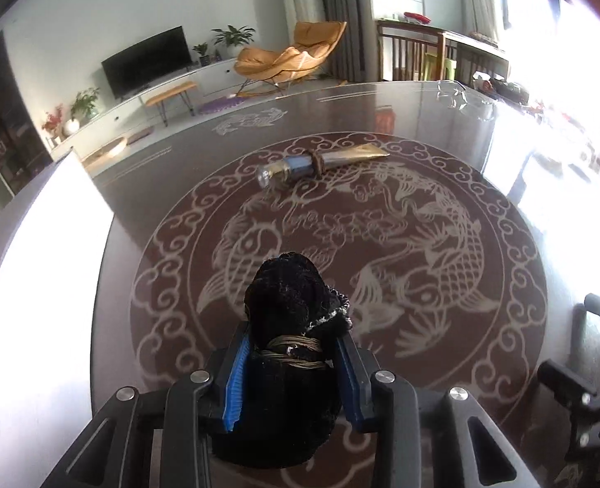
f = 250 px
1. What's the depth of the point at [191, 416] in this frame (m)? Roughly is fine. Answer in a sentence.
From the viewpoint of this photo, the point at [191, 416] is 0.06 meters away.
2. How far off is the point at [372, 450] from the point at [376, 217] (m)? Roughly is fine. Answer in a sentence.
Measured point to point, the point at [376, 217] and the point at [372, 450] are 0.16 meters apart.
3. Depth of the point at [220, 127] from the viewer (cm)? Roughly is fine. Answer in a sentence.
The point at [220, 127] appears at a camera distance of 37 centimeters.
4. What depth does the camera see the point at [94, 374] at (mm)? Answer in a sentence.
The camera sees the point at [94, 374] at a depth of 125 millimeters.
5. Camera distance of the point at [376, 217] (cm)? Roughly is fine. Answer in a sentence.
The range from the camera to the point at [376, 217] is 20 centimeters.
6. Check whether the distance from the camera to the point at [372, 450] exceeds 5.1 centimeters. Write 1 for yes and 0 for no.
1
